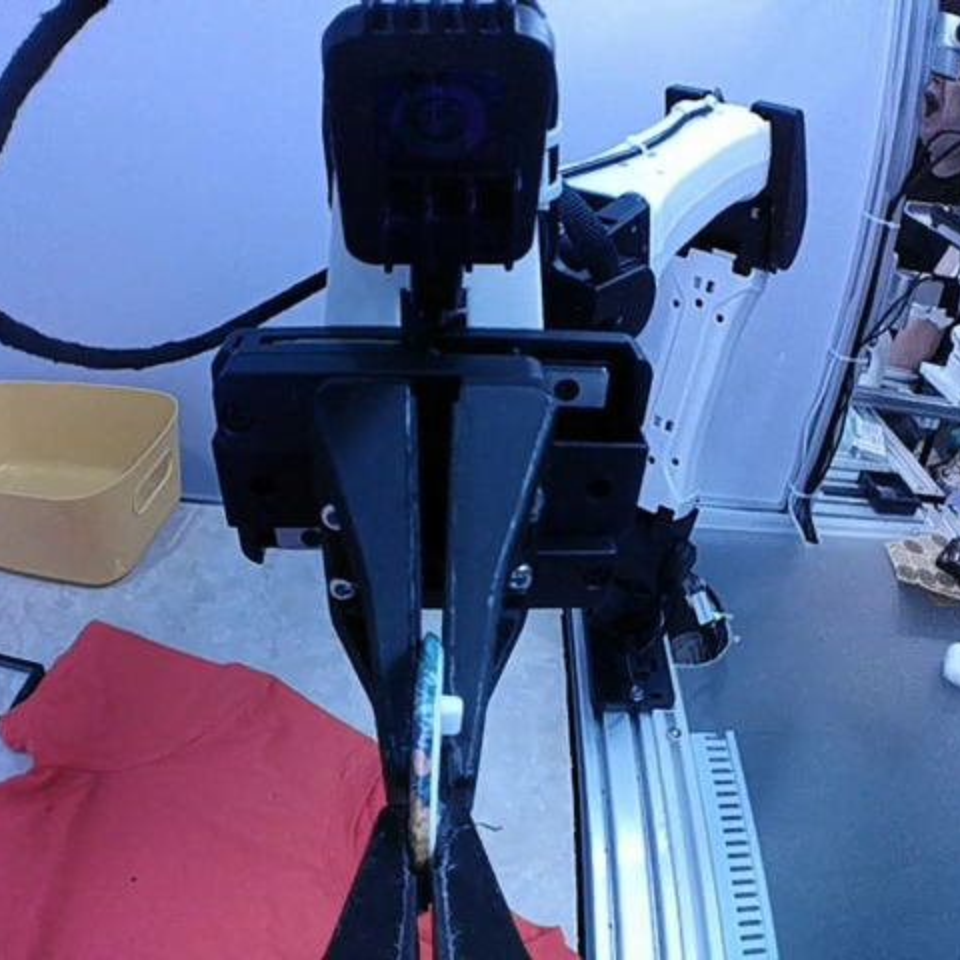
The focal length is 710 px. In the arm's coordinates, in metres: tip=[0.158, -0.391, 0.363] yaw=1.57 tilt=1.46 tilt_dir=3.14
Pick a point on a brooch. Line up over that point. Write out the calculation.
Brooch: pixel (427, 751)
Going straight down, the gripper lands at: (420, 830)
Error right in the picture ~ 0.001 m
Error up in the picture ~ 0.002 m
Picture right, in the arm's axes = (cos(yaw), sin(yaw)) = (cos(1.57), sin(1.57)) = (0.001, 1.000)
Picture up, in the arm's axes = (-sin(yaw), cos(yaw)) = (-1.000, 0.001)
Move = error right * picture right + error up * picture up = 0.001 * (0.001, 1.000) + 0.002 * (-1.000, 0.001) = (-0.002, 0.001) m
Goal = tip + move = (0.158, -0.391) + (-0.002, 0.001) = (0.156, -0.390) m
Distance to move = sqrt((-0.002)**2 + 0.001**2) = 0.002 m
Lined up to begin with (within 0.02 m)? 0.002 < 0.02, so yes
